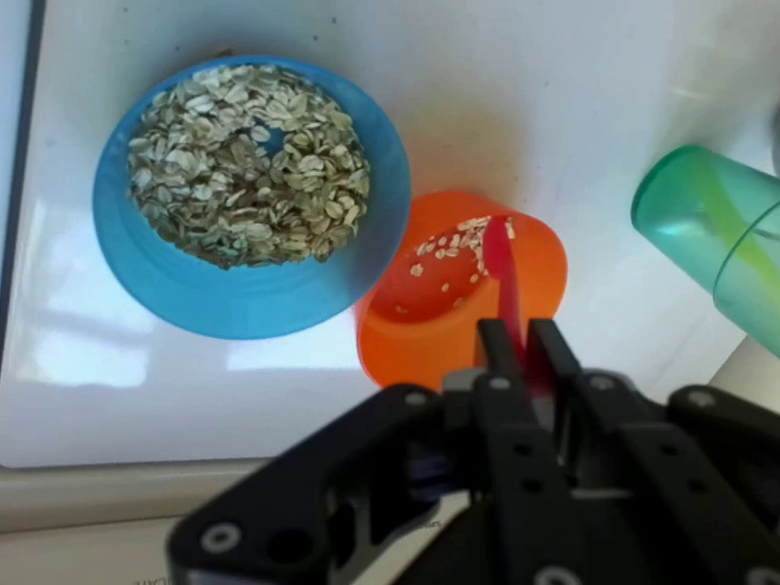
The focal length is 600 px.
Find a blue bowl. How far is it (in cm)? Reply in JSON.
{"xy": [240, 303], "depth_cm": 26.8}
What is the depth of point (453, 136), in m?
0.295
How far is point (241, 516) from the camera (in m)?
0.088
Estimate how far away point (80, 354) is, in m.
0.288
